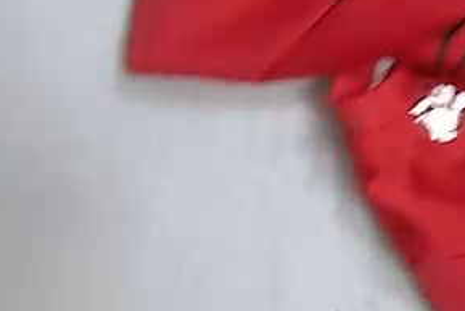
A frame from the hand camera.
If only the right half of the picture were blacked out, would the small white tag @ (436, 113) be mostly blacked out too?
yes

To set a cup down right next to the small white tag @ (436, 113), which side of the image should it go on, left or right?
right

